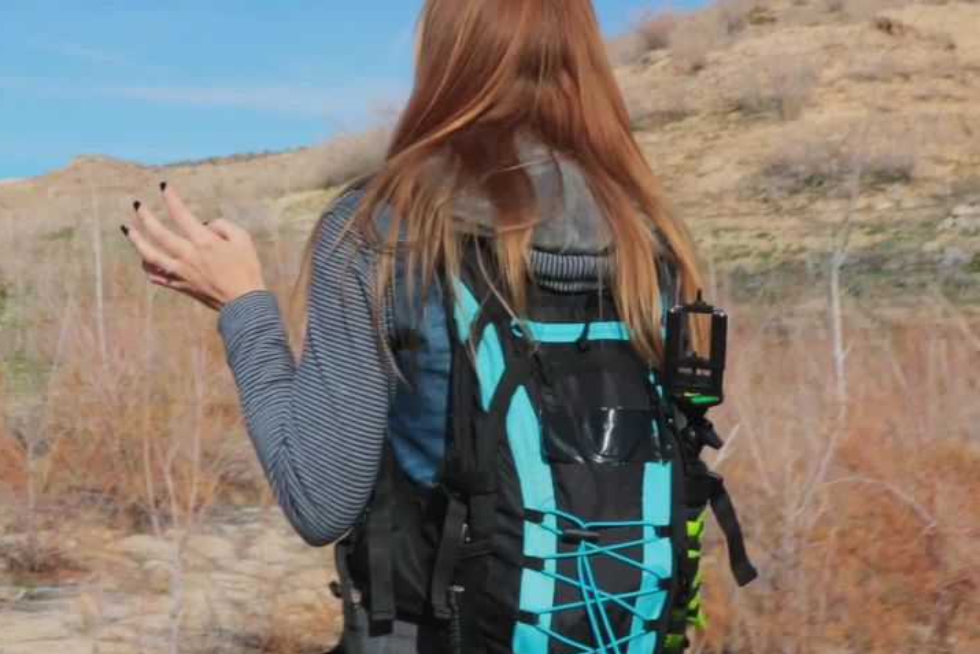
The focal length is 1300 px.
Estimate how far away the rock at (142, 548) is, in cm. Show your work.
Endpoints: (119, 540), (172, 552)
True size ≈ 20.1 cm
Apparent size = √((172 - 119)² + (552 - 540)²) = 54 px
Distance = focal length × true size / apparent size = 1300 × 20.1 / 54 = 483.9 cm
